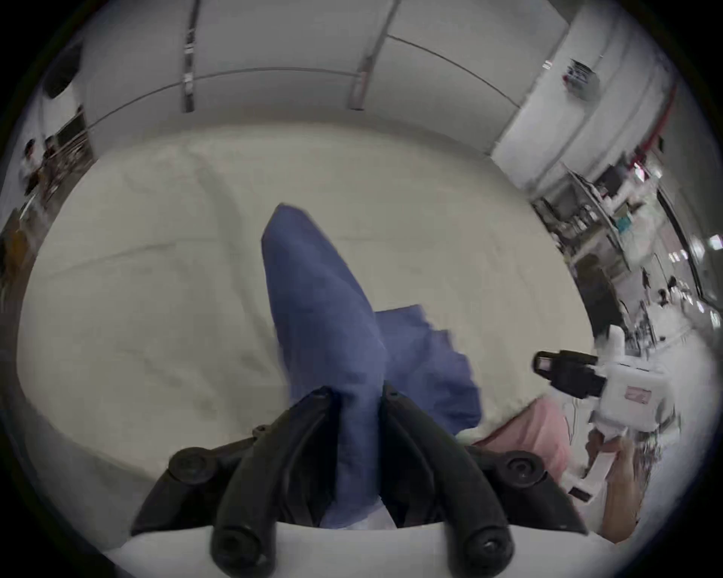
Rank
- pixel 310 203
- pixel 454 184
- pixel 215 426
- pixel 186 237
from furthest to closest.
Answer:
1. pixel 454 184
2. pixel 310 203
3. pixel 186 237
4. pixel 215 426

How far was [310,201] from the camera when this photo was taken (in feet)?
1.232

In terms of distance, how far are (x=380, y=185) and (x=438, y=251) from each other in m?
0.204

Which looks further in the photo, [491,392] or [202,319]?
[491,392]

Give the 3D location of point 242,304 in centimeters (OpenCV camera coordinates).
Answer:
(-16.1, 2.0, 26.1)

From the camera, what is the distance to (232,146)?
40.8cm

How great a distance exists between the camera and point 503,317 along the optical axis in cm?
39.0

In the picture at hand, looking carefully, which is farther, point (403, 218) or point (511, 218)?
point (511, 218)

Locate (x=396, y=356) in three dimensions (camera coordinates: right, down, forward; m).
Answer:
(0.048, 0.093, 0.286)

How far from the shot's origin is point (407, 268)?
368 millimetres

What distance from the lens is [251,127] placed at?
475 mm

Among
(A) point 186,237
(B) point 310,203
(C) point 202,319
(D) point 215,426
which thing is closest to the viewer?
(D) point 215,426

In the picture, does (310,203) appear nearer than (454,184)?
Yes

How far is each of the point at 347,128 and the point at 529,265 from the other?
0.742 meters

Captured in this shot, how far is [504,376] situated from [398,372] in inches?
9.19

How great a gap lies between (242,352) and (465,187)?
0.750 m

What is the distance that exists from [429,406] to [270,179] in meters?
0.498

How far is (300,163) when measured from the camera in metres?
0.427

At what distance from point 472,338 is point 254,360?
349 millimetres

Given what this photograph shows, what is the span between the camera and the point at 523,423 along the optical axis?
28.8 cm

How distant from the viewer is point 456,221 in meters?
0.484

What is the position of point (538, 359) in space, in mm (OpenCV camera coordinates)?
(249, 99, 223)

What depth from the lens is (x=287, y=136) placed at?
0.479 m
